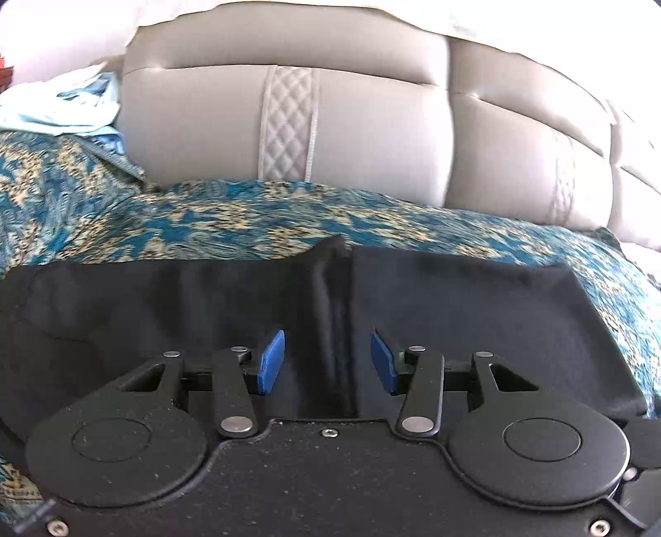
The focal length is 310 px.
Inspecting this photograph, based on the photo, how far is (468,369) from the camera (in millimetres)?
91

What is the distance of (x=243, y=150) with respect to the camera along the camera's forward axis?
49.0 cm

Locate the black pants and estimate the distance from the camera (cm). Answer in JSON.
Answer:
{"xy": [455, 314], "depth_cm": 25.7}

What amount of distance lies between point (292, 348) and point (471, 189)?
1.777ft

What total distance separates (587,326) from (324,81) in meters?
0.550

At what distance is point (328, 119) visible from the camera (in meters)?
0.495

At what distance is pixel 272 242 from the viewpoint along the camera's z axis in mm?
342

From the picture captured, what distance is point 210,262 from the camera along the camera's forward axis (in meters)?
0.259

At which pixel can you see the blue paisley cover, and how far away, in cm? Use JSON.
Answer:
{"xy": [207, 219], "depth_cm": 37.7}

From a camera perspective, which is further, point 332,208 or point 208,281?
point 332,208

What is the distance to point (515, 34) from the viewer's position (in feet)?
1.653

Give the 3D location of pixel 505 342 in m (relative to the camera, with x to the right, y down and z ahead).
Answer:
(0.157, 0.074, 0.239)

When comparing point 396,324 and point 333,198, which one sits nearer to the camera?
point 396,324

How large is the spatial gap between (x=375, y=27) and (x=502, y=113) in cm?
33.4

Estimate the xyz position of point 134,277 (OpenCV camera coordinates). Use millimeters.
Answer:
(-168, 14, 227)

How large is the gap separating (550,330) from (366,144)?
41.8cm

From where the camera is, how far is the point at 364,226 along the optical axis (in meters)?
0.392

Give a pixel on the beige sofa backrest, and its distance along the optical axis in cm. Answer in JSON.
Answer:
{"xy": [331, 124], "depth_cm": 49.8}

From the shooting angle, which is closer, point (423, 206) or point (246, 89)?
point (246, 89)

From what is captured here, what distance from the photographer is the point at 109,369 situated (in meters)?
0.162
